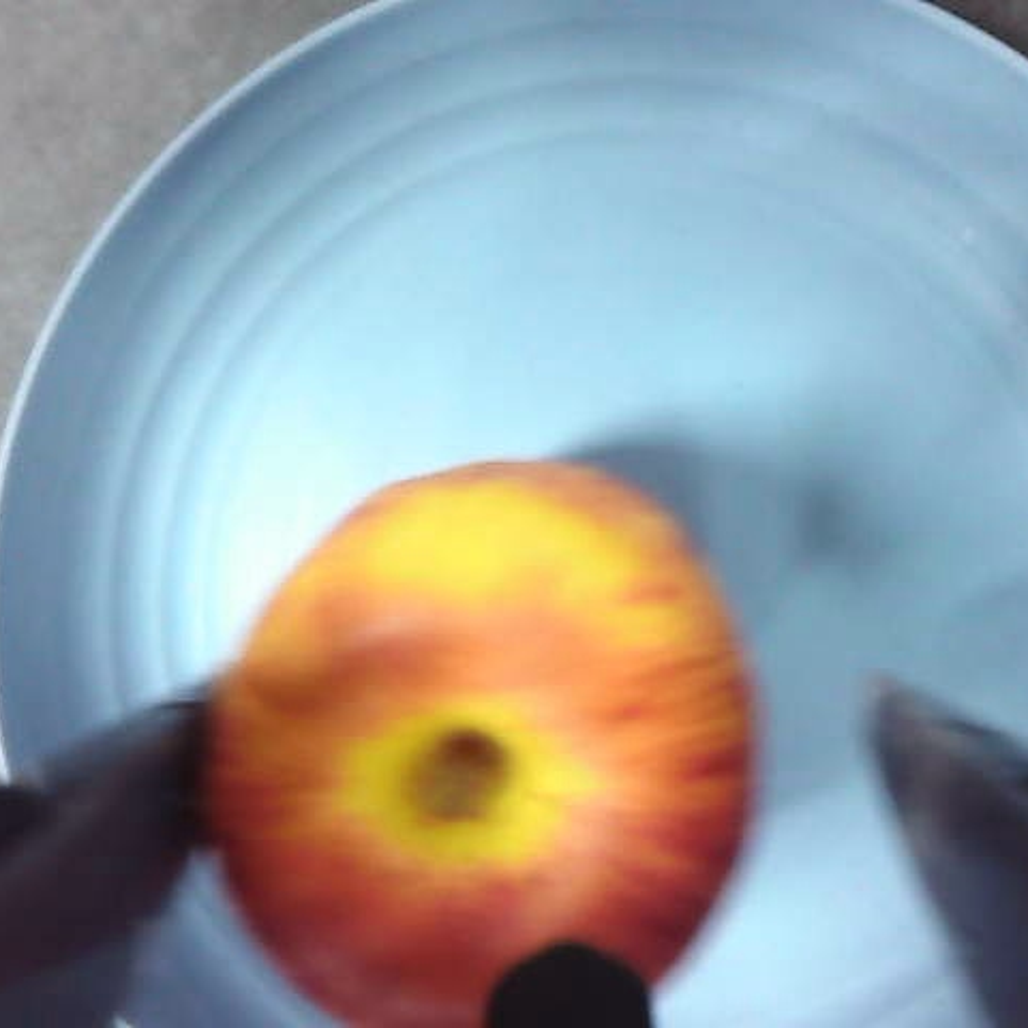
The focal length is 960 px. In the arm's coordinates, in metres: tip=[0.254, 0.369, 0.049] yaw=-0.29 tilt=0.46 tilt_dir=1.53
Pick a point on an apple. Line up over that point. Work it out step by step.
Apple: pixel (485, 838)
Where the gripper would land: (553, 697)
Gap right in the picture ≈ -0.003 m
Gap up in the picture ≈ -0.011 m
Picture right, in the arm's axes = (cos(yaw), sin(yaw)) = (cos(-0.29), sin(-0.29)) = (0.958, -0.286)
Picture up, in the arm's axes = (-sin(yaw), cos(yaw)) = (0.286, 0.958)
Move = gap right × picture right + gap up × picture up = -0.003 × (0.958, -0.286) + (-0.011) × (0.286, 0.958) = (-0.006, -0.010) m
Target = tip + move = (0.254, 0.369) + (-0.006, -0.010) = (0.248, 0.359) m
Distance to move = √((-0.006)² + (-0.010)²) = 0.012 m
Lined up to begin with (within 0.02 m)? 0.012 < 0.02, so yes
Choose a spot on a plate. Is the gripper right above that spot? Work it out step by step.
Plate: pixel (602, 281)
Where the gripper would land: (553, 697)
Gap right in the picture ≈ 0.004 m
Gap up in the picture ≈ 0.066 m
Picture right, in the arm's axes = (cos(yaw), sin(yaw)) = (cos(-0.29), sin(-0.29)) = (0.958, -0.286)
Picture up, in the arm's axes = (-sin(yaw), cos(yaw)) = (0.286, 0.958)
Move = gap right × picture right + gap up × picture up = 0.004 × (0.958, -0.286) + 0.066 × (0.286, 0.958) = (0.023, 0.062) m
Target = tip + move = (0.254, 0.369) + (0.023, 0.062) = (0.277, 0.431) m
Distance to move = √(0.023² + 0.062²) = 0.066 m
Lined up (within 0.02 m)? 0.066 ≥ 0.02, so no
